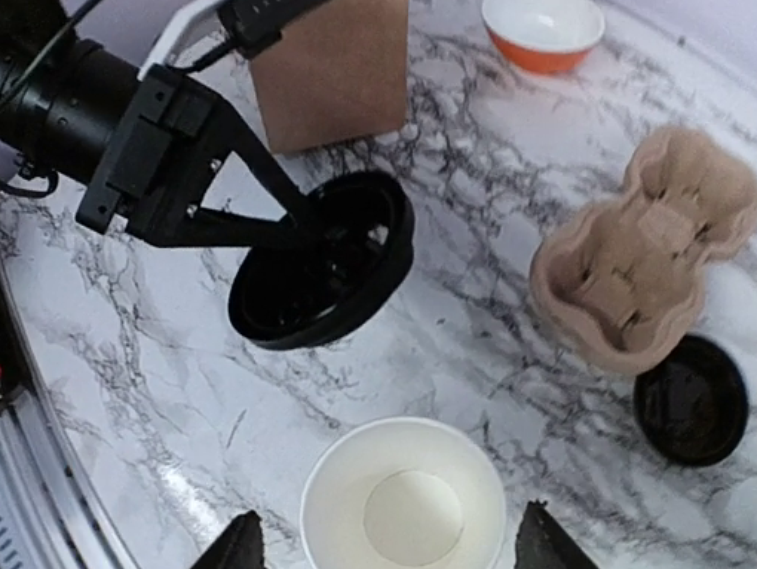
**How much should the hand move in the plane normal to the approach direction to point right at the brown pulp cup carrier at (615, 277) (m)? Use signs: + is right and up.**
(+0.162, -0.057)

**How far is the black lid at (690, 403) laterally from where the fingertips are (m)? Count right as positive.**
+0.212

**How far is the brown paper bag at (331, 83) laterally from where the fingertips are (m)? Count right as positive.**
-0.040

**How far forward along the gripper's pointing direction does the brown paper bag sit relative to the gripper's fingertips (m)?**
0.341

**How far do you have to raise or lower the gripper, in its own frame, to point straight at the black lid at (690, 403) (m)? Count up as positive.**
-0.122

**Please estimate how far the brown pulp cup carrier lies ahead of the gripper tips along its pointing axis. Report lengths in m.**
0.240

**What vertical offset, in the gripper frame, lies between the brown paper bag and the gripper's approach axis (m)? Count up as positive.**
+0.059

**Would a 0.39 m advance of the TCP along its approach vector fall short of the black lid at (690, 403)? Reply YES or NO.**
NO.

